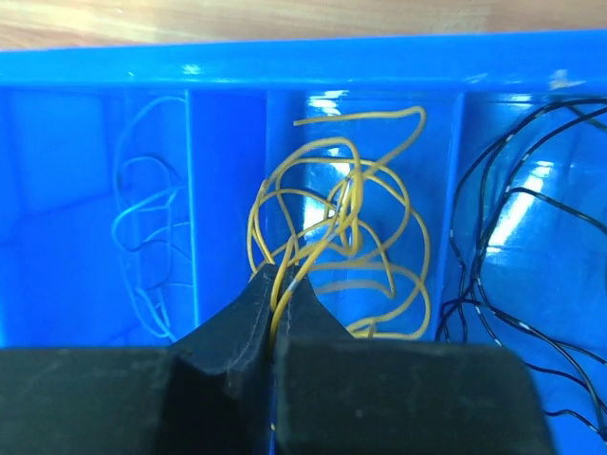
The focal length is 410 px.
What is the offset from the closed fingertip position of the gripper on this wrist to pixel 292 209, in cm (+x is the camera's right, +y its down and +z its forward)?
(0.4, -2.6, 3.8)

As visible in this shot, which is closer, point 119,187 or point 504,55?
point 504,55

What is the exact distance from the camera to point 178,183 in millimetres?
205

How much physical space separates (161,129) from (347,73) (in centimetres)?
13.9

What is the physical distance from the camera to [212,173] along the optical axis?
5.78 inches

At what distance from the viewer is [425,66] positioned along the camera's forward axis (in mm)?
83

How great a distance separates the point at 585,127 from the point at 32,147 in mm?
211

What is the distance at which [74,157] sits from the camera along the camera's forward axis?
0.184m

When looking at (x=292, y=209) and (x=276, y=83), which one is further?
(x=292, y=209)

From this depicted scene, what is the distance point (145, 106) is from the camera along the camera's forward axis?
20.0 centimetres

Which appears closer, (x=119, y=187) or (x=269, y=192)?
(x=269, y=192)

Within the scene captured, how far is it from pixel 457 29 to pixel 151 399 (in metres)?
0.163

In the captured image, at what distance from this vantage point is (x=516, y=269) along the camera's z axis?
6.30 inches

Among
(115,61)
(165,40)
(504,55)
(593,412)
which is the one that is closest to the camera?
(504,55)

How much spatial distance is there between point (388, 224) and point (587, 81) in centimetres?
10.2

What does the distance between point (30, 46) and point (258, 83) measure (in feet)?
0.677

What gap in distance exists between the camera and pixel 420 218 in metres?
0.166

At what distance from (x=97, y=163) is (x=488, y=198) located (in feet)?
0.583

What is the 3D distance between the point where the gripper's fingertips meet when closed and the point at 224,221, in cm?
3.0

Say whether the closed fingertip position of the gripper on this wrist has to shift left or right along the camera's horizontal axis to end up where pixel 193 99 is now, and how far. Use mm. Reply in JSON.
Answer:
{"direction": "left", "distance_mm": 26}

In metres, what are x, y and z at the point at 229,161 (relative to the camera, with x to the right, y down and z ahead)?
(-0.028, -0.025, 0.154)

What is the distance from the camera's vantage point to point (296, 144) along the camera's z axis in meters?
0.180

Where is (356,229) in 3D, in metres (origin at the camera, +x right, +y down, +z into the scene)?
(0.022, 0.001, 0.170)

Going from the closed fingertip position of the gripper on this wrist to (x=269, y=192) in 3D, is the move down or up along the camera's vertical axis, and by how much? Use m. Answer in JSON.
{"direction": "up", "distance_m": 0.032}

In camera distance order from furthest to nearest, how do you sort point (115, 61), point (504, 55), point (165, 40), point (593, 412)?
point (165, 40) > point (593, 412) > point (115, 61) > point (504, 55)

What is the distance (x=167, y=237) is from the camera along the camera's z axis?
0.215 m

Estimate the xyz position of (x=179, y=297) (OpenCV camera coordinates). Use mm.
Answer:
(-69, 39, 224)
